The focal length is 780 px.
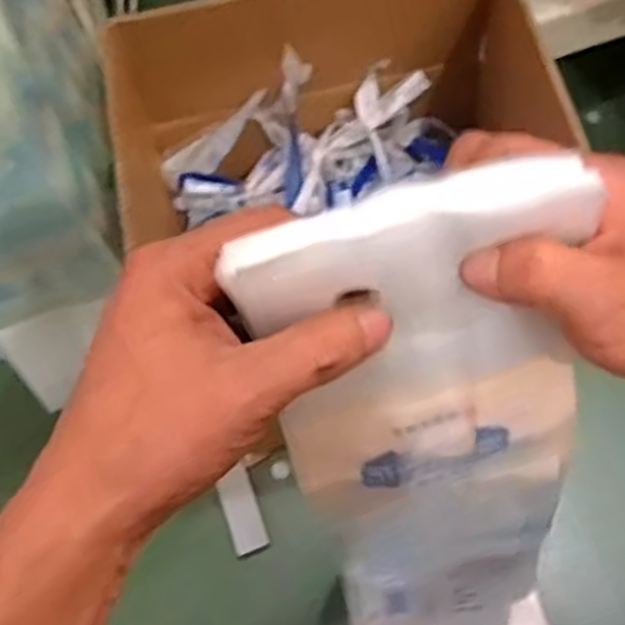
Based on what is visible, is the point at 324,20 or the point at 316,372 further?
the point at 324,20

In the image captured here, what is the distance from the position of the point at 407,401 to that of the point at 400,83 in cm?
51.3

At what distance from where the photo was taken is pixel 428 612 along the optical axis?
0.616m

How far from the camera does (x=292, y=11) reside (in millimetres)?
681

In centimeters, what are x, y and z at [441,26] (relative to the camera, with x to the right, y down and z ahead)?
(11.8, -25.6, 71.0)

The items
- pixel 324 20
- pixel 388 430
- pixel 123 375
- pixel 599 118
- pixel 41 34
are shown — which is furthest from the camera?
pixel 599 118

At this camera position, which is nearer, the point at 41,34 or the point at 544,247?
the point at 544,247

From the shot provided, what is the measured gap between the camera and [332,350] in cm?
26.8

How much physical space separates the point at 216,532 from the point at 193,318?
2.016 feet

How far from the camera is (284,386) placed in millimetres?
259

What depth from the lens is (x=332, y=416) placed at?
0.322 metres

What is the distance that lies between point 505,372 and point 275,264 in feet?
0.414

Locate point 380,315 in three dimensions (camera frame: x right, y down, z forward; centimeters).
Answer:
(2.5, 0.1, 28.0)

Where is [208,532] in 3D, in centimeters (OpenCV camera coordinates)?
(-10.9, 23.5, 83.2)

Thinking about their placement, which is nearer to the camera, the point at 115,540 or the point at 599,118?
the point at 115,540

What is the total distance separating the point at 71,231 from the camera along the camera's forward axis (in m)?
0.564

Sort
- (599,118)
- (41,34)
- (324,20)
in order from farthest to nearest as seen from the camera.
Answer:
(599,118), (324,20), (41,34)

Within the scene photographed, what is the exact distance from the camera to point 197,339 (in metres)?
0.262

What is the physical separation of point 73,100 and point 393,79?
0.307 meters

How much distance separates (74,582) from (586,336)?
19.7 centimetres

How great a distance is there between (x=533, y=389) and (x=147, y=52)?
479mm

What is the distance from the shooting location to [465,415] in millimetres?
334

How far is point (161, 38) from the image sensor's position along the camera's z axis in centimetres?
66.7
